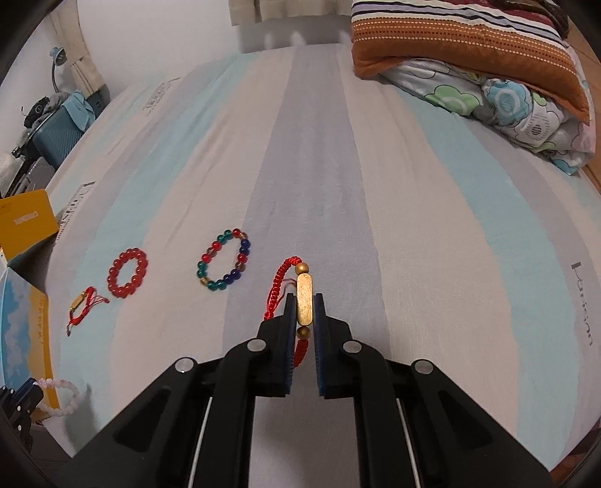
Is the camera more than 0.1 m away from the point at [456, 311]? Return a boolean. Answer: true
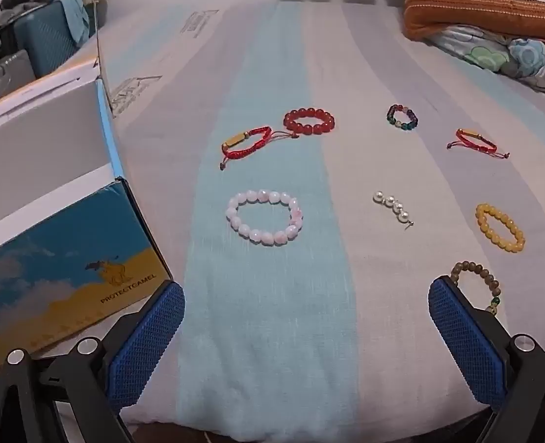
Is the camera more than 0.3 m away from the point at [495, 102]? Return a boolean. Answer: true
